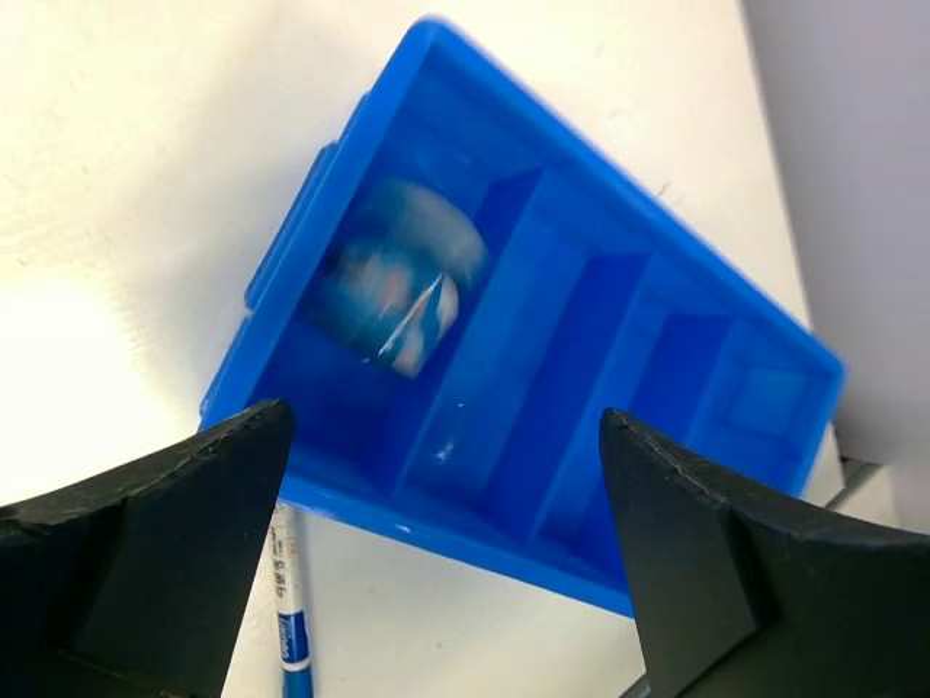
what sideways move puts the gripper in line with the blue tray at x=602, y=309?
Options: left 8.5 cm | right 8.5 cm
right 8.5 cm
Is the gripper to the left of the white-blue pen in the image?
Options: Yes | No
No
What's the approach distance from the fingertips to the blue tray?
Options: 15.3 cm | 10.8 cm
15.3 cm
